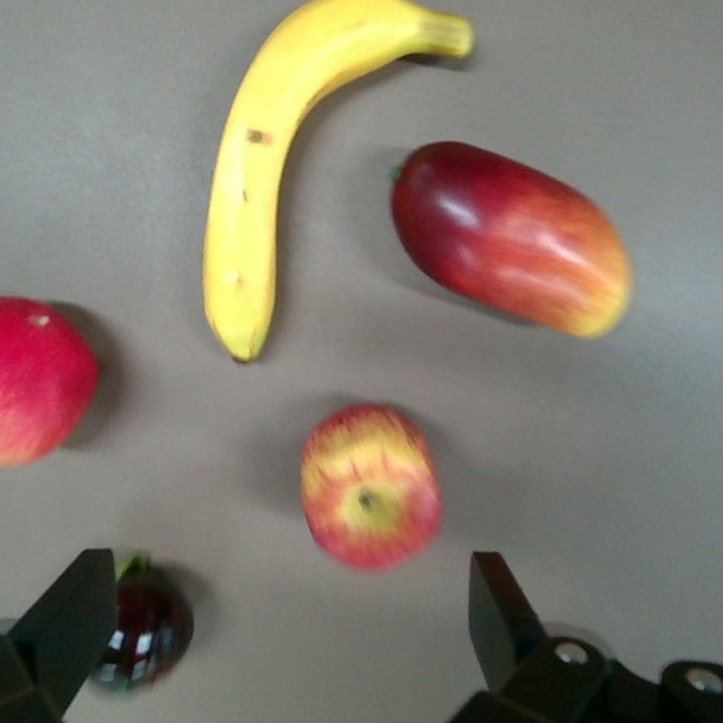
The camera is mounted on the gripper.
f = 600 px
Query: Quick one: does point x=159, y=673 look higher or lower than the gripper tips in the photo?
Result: lower
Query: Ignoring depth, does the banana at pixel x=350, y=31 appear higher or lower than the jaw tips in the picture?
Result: higher
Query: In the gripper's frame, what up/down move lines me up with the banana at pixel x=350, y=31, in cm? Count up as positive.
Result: 20
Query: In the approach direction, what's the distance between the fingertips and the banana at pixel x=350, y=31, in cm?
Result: 12
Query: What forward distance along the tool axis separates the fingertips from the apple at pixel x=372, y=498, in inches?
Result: 4
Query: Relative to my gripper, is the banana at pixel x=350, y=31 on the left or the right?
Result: right
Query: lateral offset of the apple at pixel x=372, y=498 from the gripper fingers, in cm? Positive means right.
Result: 3
